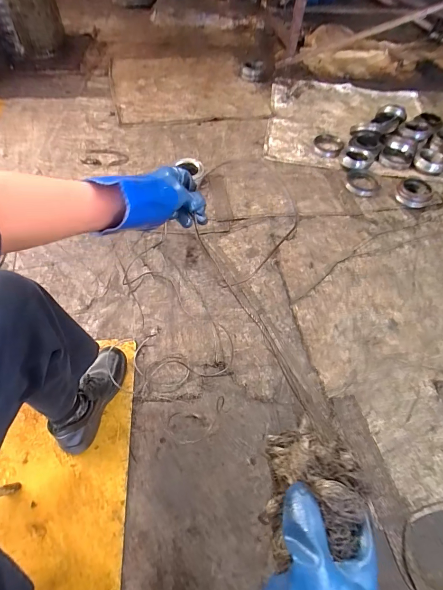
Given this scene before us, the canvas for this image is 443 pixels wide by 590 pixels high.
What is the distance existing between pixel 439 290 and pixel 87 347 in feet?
3.808

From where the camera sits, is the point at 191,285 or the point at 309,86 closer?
the point at 191,285

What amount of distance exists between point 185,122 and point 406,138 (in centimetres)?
109.0

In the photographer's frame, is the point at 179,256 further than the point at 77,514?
Yes

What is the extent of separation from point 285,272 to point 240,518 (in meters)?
0.733

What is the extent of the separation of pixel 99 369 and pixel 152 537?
39.7 cm

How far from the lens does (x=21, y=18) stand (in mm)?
1772

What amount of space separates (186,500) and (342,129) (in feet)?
6.100

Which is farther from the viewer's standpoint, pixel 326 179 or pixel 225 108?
pixel 225 108

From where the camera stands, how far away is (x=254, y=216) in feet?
4.024

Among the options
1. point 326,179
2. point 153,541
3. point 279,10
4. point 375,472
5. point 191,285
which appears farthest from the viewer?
point 279,10

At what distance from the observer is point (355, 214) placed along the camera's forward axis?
4.160ft

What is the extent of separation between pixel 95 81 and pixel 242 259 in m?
1.512

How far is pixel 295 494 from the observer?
0.279m

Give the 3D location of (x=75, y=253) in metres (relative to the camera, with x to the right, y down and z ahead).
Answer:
(-0.515, -0.145, 1.079)

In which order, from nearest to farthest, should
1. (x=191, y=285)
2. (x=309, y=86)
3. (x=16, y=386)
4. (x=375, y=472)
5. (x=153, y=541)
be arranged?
(x=16, y=386) → (x=153, y=541) → (x=375, y=472) → (x=191, y=285) → (x=309, y=86)

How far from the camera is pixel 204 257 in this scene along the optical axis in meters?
1.119

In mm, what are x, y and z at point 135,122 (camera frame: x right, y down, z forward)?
(-445, -893, 1598)

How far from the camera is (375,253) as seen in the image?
45.73 inches

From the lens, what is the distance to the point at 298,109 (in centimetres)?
172.1

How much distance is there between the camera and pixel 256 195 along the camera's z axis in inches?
51.48

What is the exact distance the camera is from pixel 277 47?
198.8cm

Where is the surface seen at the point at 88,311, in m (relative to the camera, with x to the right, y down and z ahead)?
(-0.416, 0.050, 0.955)
